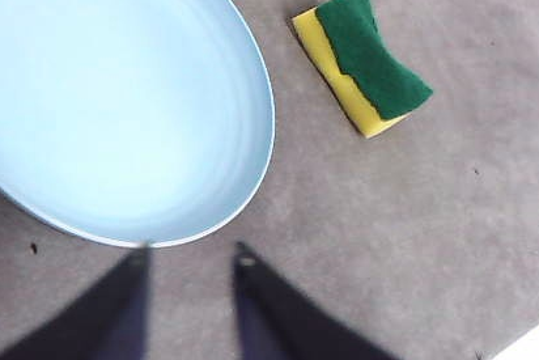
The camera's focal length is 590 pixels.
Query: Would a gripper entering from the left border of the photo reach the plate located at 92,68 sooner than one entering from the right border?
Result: Yes.
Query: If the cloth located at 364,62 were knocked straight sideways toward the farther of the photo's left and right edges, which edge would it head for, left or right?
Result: Left.
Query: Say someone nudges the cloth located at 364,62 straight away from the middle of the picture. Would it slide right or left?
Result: Right.
